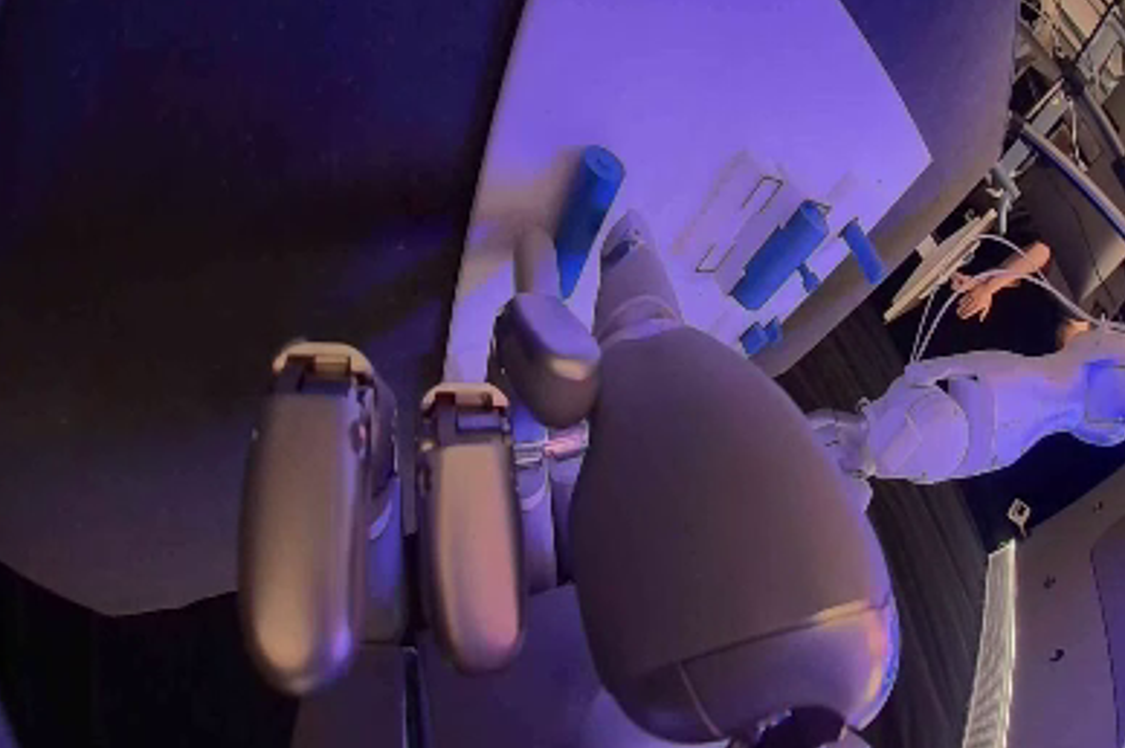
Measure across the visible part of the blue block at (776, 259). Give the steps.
Real size ≈ 6.2 cm
Opposite edges: (737, 299), (823, 213)
Apparent size = √((823 − 737)² + (299 − 213)²) = 122 px
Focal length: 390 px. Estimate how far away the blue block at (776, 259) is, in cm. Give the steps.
Depth = focal length × real size / apparent size = 390 × 6.2 / 122 = 19.8 cm
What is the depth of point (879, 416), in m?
0.37
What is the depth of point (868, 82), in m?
0.16
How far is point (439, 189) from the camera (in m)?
0.11
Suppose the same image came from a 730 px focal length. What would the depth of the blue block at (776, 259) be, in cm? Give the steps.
Depth = focal length × real size / apparent size = 730 × 6.2 / 122 = 37.1 cm
